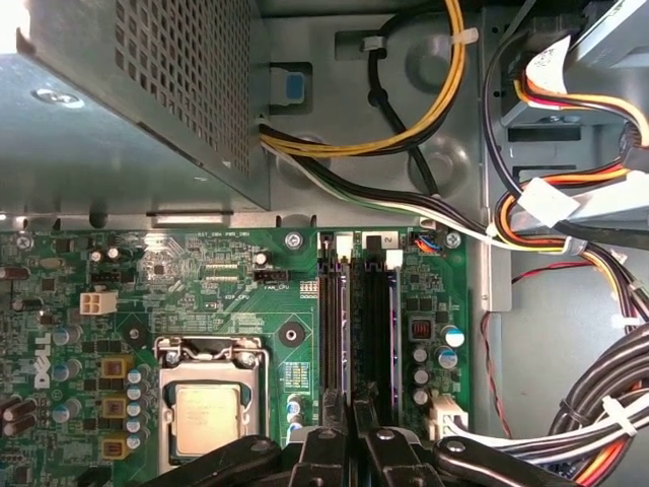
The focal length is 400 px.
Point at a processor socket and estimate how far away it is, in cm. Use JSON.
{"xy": [207, 410], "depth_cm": 18.1}
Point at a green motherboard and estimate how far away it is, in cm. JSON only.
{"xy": [203, 284], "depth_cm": 18.9}
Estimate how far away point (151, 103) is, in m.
0.08
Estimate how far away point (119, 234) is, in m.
0.19
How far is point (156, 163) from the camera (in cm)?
10.1
